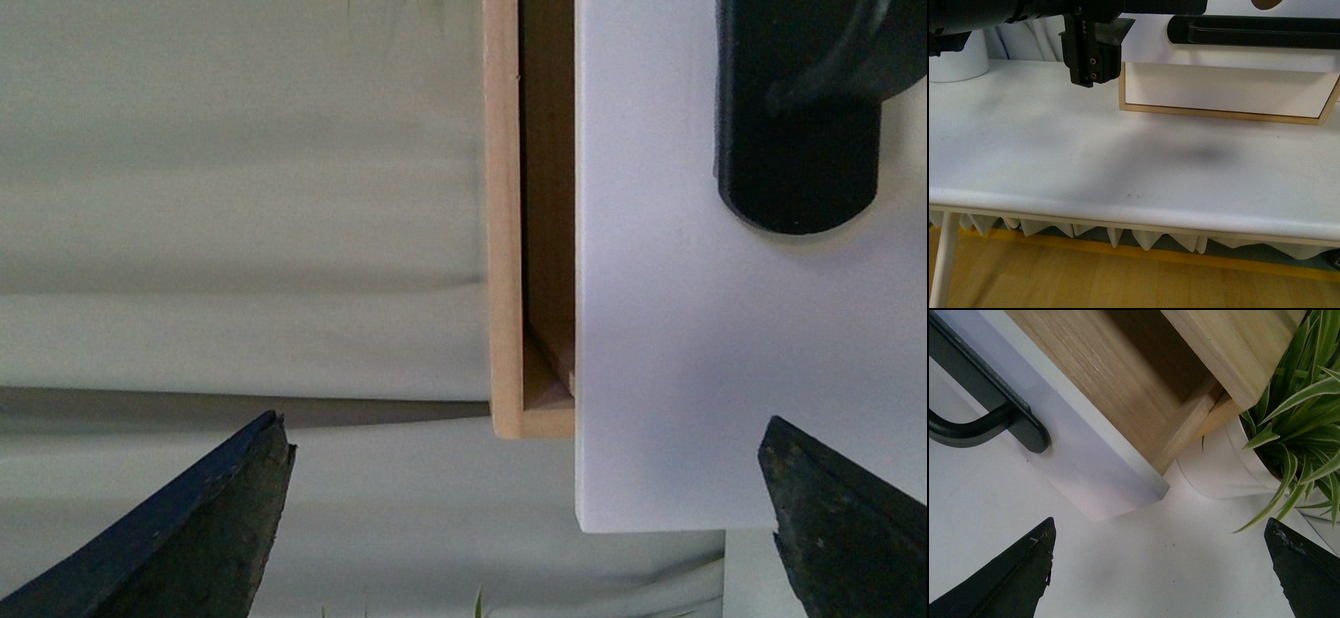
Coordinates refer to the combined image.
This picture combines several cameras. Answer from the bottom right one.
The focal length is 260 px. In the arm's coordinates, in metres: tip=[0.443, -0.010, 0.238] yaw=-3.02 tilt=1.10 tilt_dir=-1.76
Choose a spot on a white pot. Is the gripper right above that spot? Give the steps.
White pot: at (1218, 470)
Spot straight below the gripper: (1034, 568)
Gap right in the picture ≈ 0.192 m
Gap up in the picture ≈ 0.127 m
Picture right, in the arm's axes = (cos(yaw), sin(yaw)) = (cos(-3.02), sin(-3.02)) = (-0.993, -0.121)
Picture up, in the arm's axes = (-sin(yaw), cos(yaw)) = (0.121, -0.993)
Move = gap right × picture right + gap up × picture up = 0.192 × (-0.993, -0.121) + 0.127 × (0.121, -0.993) = (-0.175, -0.149) m
Target = tip + move = (0.443, -0.010) + (-0.175, -0.149) = (0.268, -0.159) m
Distance to move = √((-0.175)² + (-0.149)²) = 0.230 m
Lined up (within 0.02 m)? 0.230 ≥ 0.02, so no
